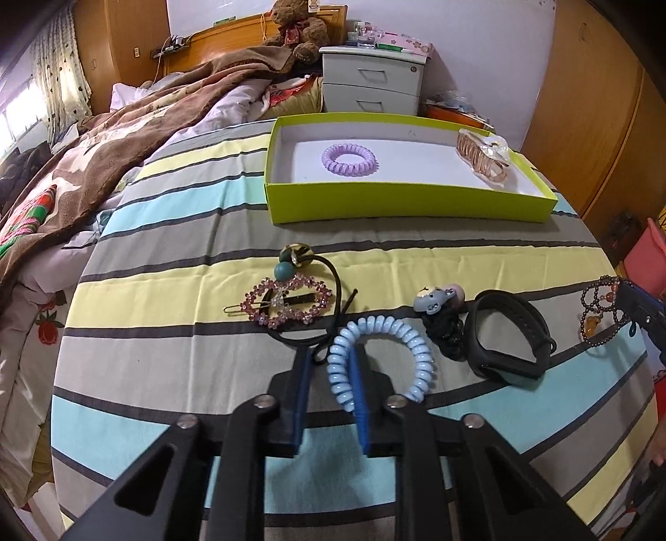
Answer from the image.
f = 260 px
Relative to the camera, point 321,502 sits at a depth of 3.4 inches.
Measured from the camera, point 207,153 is 10.0 inches away.
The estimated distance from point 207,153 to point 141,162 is 11.5 inches.
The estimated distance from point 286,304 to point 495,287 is 5.5 inches.
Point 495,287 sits 5.9 inches from the camera.
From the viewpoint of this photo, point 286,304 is 5.4 inches away.
